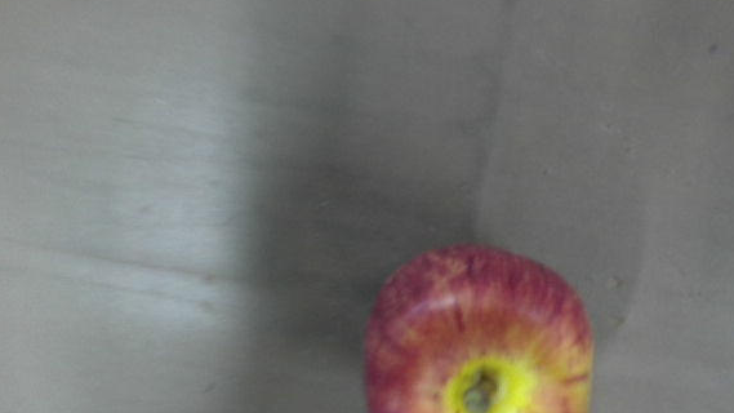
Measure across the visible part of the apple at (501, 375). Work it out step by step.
Actual size ≈ 7.2 cm
Edges: (367, 365), (589, 383)
Size in the image = √((589 − 367)² + (383 − 365)²) = 223 px
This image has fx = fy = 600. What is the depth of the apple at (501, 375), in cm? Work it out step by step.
Depth = focal length × actual size ÷ size in the image = 600 × 7.2 ÷ 223 = 19.4 cm
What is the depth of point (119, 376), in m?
0.268
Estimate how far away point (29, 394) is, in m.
0.273
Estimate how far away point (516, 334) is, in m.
0.185
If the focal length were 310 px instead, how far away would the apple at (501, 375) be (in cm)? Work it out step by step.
Depth = focal length × actual size ÷ size in the image = 310 × 7.2 ÷ 223 = 10.0 cm
